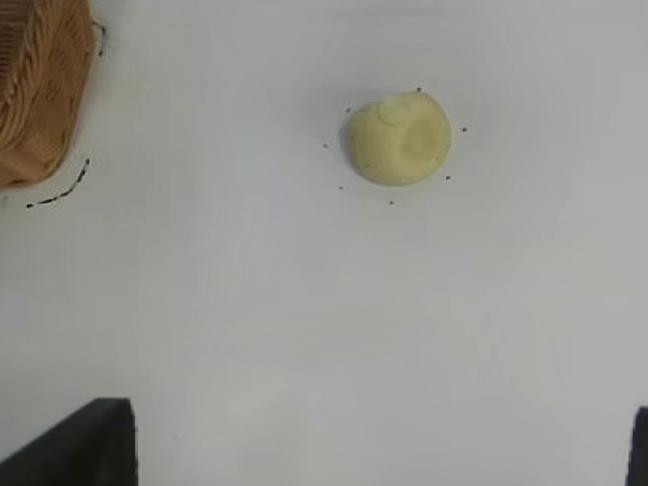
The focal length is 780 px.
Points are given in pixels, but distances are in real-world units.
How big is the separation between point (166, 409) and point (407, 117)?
0.693ft

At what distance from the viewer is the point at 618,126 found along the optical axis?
473mm

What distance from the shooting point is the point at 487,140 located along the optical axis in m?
0.481

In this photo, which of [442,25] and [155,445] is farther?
[442,25]

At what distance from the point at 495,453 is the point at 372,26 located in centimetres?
30.1

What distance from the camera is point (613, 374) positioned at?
401mm

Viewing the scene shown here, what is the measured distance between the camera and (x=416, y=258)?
44.9 centimetres

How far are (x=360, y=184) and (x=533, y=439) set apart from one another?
0.600 feet

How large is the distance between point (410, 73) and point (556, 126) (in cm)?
10.2

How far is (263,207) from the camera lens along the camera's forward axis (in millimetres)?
480

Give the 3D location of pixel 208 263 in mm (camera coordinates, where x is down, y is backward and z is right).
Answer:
(12, -467, -68)

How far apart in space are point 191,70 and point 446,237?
0.216 meters

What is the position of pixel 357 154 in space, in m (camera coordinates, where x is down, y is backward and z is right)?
(-0.054, -0.471, 0.020)

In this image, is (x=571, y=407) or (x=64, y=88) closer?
(x=571, y=407)

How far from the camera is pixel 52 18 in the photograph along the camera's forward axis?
17.91 inches

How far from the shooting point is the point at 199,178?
0.497 metres

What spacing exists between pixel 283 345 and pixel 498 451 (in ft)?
0.426

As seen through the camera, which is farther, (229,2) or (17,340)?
(229,2)

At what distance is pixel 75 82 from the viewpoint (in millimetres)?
510

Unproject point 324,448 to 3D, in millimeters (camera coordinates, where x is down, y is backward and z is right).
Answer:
(107, -404, 0)

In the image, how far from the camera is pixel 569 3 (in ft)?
1.727
